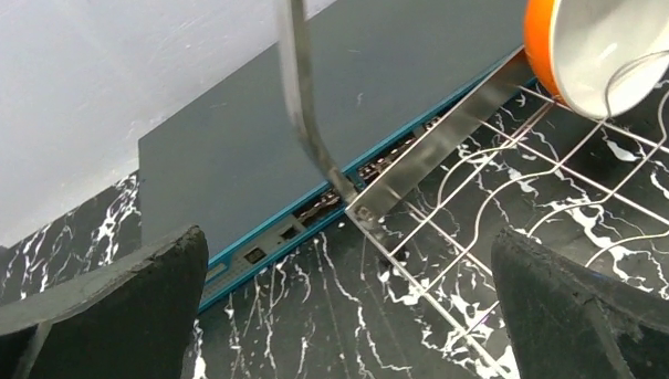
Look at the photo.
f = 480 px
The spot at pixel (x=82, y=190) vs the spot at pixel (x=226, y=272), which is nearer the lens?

spot at pixel (x=226, y=272)

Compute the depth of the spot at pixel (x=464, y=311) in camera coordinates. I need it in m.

0.319

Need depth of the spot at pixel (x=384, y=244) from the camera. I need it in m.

0.380

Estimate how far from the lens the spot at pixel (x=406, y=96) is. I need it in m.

0.420

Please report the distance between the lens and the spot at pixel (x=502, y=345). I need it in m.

0.293

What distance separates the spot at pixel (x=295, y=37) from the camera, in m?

0.255

